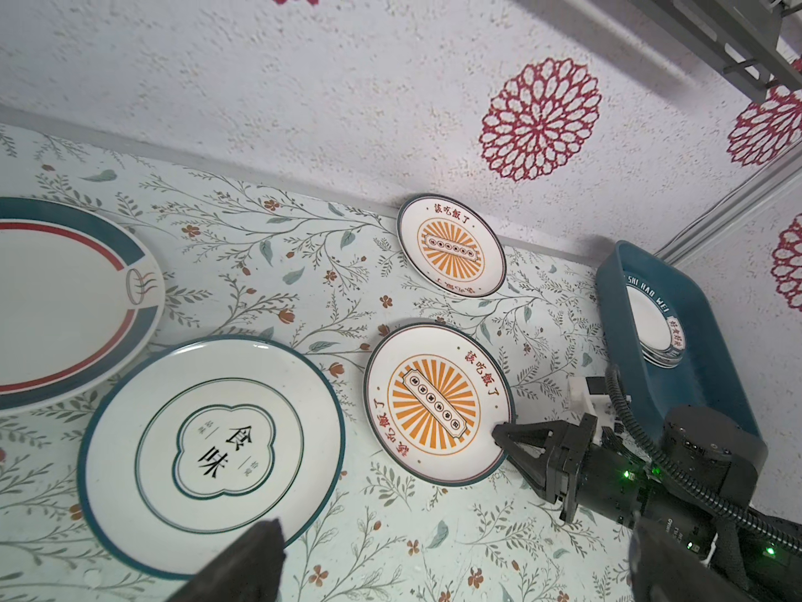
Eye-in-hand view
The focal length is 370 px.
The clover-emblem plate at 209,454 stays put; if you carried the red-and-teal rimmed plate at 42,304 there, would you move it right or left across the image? right
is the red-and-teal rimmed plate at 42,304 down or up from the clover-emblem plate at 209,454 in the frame up
